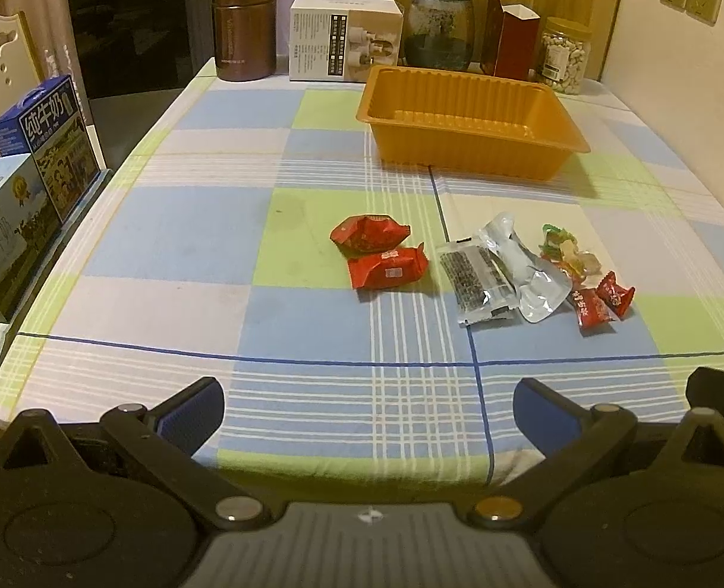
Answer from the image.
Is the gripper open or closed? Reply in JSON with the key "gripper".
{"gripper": "open"}

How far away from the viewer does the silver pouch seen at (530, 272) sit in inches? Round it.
14 in.

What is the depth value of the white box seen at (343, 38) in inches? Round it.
25 in.

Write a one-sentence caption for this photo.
Wrapped snacks and an empty plastic tray sit on a checked tablecloth in front of a gripper.

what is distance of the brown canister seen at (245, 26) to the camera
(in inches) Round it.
24 in.

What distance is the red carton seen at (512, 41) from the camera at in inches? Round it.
26 in.

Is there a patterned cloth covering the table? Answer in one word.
Yes

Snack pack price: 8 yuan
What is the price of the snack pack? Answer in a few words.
8 yuan

